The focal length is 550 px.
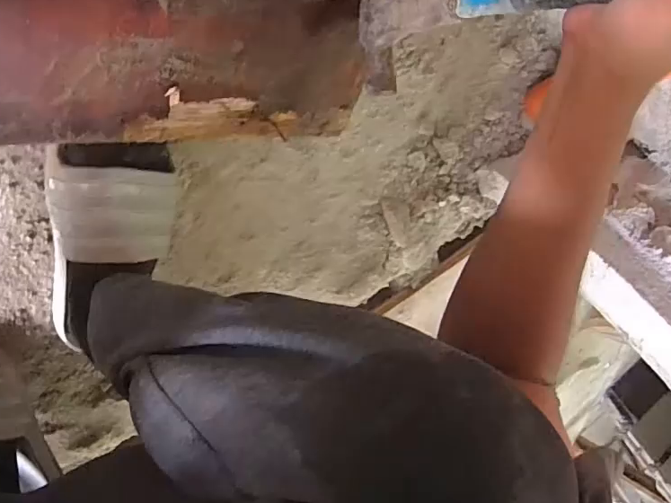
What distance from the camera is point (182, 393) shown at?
273 millimetres

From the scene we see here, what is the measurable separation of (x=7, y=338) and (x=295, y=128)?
0.38 meters

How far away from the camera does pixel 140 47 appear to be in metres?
0.38

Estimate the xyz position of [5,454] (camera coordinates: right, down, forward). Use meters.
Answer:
(-0.352, 0.235, 0.505)

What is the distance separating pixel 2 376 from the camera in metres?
0.51

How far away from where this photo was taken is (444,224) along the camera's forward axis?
0.74 meters

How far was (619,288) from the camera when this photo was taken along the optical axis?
573 mm

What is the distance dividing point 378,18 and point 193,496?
0.37 m

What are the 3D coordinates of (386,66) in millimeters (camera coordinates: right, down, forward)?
(48, -148, 434)

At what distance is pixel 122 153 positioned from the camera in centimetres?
43.2

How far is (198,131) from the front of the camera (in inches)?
18.41

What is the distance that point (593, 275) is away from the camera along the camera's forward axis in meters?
0.60

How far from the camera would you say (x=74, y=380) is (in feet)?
2.00

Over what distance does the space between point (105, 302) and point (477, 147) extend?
1.679ft

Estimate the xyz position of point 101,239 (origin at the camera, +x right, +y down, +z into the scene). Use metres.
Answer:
(-0.208, -0.011, 0.461)

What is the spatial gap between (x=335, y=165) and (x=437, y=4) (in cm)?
27.5

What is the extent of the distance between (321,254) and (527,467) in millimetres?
508

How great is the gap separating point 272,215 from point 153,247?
161mm
